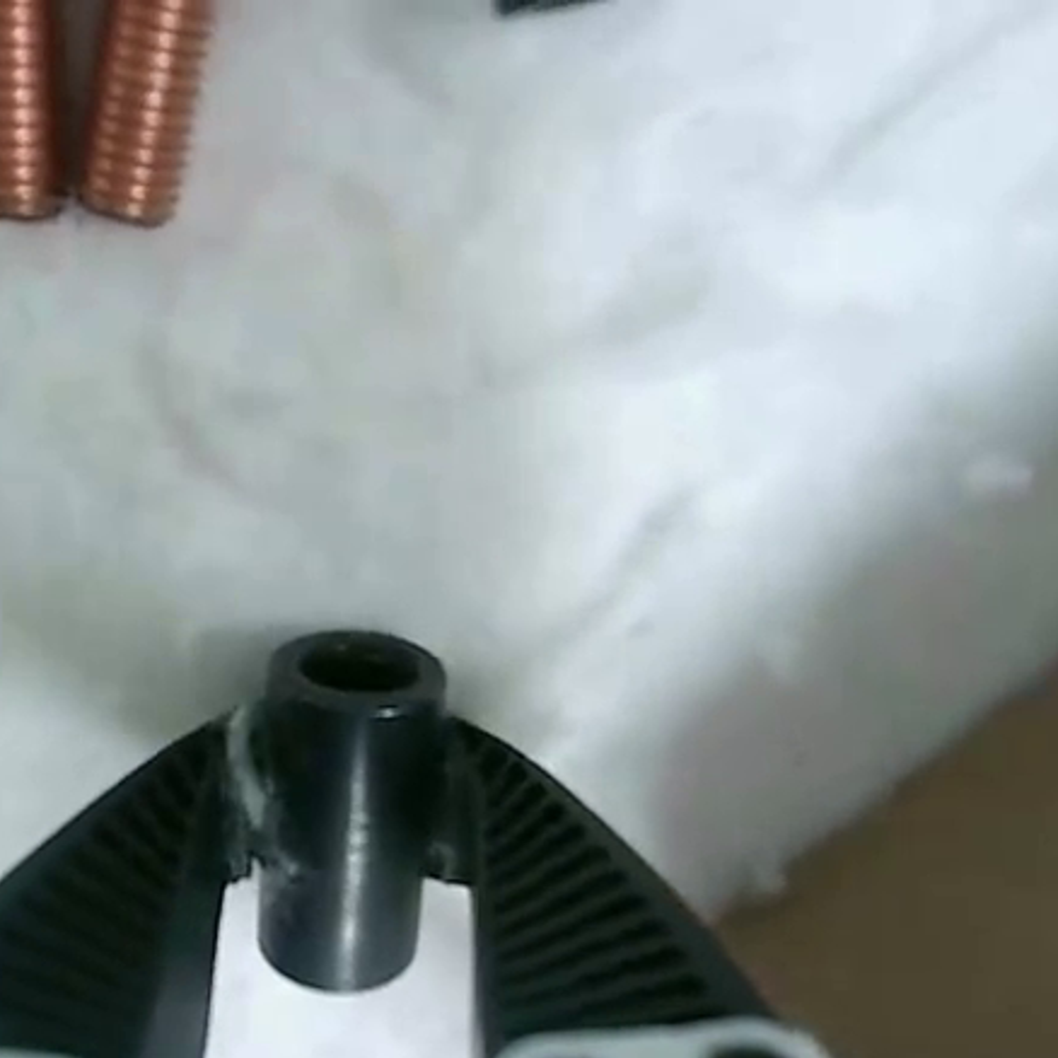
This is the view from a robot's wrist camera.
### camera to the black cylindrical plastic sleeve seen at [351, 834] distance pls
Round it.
approx. 12 cm

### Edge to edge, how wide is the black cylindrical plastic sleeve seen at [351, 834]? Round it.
approx. 2 cm

